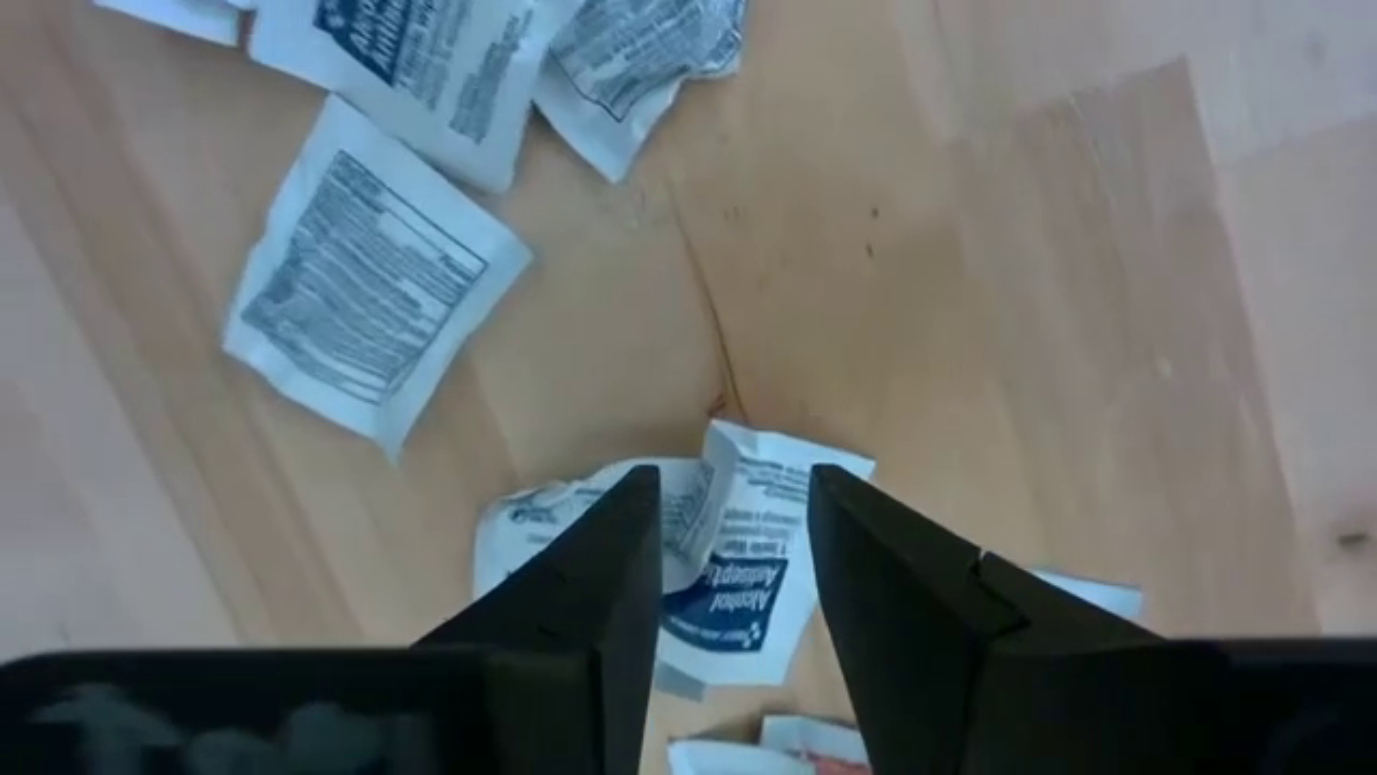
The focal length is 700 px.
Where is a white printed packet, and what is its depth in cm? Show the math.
Location: (384, 265)
Opposite edges: (285, 392), (433, 173)
Size in the image = √((433 - 285)² + (392 - 173)²) = 264 px
True size ≈ 5.0 cm
Depth = focal length × true size / size in the image = 700 × 5.0 / 264 = 13.3 cm
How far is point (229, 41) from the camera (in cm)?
11.7
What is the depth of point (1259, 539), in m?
0.128
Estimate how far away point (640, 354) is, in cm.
12.8
